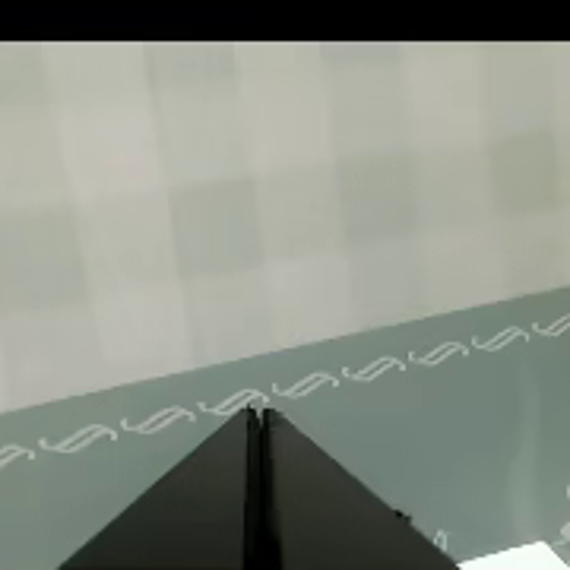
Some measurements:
Input: Depth of the point at (156, 216) from the viewer?
Output: 32.4 cm, roughly.
Input: In this image, is the point at (61, 283) over 60 cm away from the camera? Reply YES or NO.
Output: NO.
Input: Is the point at (55, 435) at less than 80 cm from the camera? Reply YES or NO.
Output: YES.
